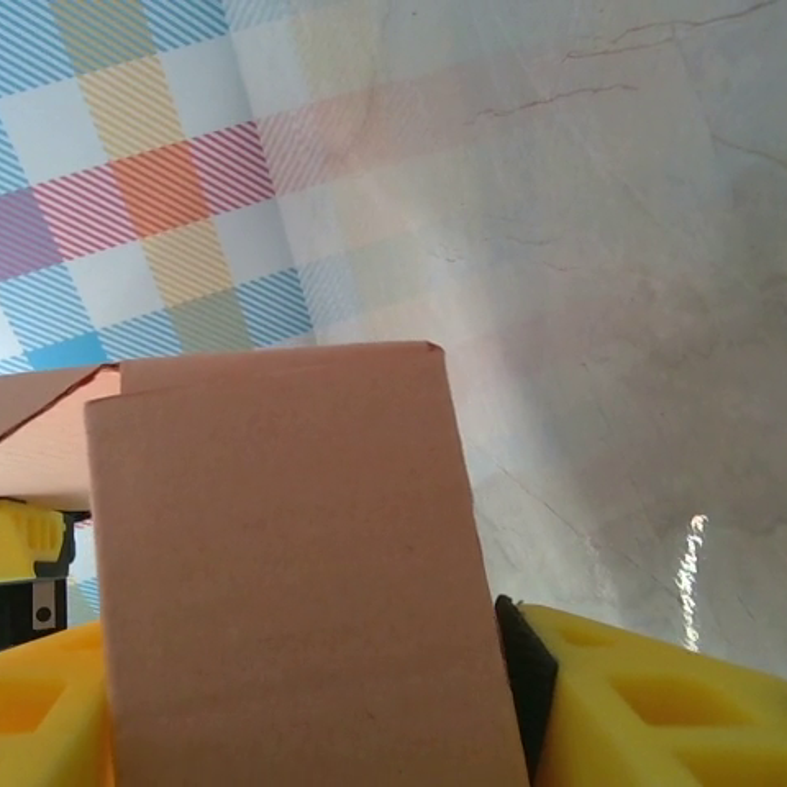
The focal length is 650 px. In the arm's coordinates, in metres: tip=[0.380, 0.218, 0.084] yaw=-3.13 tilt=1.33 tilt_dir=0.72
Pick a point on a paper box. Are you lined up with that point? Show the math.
Paper box: pixel (300, 627)
Where the gripper would land if lowered vertically: (785, 477)
Offset right in the image: about 0.000 m
Offset up in the image: about 0.029 m (measured parallel to the ground, though from here the point appears below the landing spot)
Image right, in the arm's axes = (cos(yaw), sin(yaw)) = (cos(-3.13), sin(-3.13)) = (-1.000, -0.012)
Image up, in the arm's axes = (-sin(yaw), cos(yaw)) = (0.012, -1.000)
Move = offset right * image right + offset up * image up = 0.000 * (-1.000, -0.012) + 0.029 * (0.012, -1.000) = (0.000, -0.029) m
Target = tip + move = (0.380, 0.218) + (0.000, -0.029) = (0.380, 0.189) m
Length of the move = sqrt(0.000^2 + (-0.029)^2) = 0.029 m
Lined up (within 0.02 m)? 0.029 >= 0.02, so no
